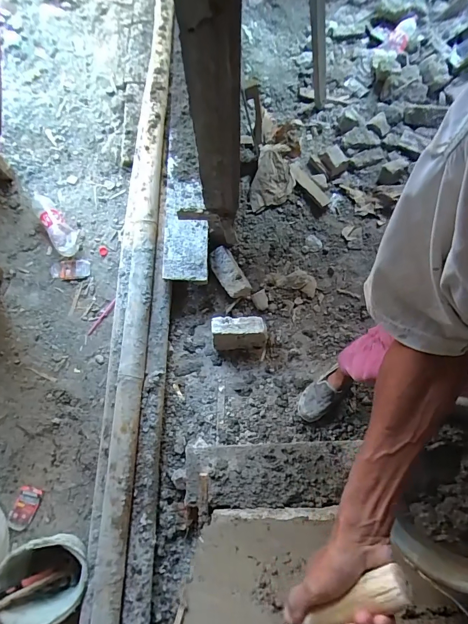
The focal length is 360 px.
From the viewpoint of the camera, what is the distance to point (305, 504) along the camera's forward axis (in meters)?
1.16

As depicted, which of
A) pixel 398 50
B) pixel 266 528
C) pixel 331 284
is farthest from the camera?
pixel 398 50

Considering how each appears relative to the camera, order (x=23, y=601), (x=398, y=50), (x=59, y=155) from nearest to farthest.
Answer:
(x=23, y=601) → (x=59, y=155) → (x=398, y=50)

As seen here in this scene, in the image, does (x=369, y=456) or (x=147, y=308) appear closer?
(x=369, y=456)

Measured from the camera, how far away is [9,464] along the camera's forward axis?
1271 mm

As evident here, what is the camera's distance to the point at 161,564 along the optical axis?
3.827 ft

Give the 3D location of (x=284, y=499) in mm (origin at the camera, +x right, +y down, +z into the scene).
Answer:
(165, 609, 1159)

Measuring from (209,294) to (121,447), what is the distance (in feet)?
2.07

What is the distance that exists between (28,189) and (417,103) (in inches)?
75.42

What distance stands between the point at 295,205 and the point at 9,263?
1234mm

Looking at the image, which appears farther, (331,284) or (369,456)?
(331,284)

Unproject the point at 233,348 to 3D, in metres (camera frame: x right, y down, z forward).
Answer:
(-0.001, 0.136, 1.340)

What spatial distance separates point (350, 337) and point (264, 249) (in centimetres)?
49.4

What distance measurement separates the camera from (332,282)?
147.8cm

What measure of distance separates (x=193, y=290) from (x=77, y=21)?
192.5 centimetres

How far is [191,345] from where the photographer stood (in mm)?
1367

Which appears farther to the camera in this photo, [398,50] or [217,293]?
[398,50]

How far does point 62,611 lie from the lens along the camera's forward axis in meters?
1.02

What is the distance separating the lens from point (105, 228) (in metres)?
1.53

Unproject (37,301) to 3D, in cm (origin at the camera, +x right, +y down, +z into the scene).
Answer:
(-79.4, -4.1, 143.6)

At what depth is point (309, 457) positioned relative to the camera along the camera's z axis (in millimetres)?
1204

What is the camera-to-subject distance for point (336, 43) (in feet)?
6.29

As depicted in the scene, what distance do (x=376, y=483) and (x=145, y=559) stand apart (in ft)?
3.27
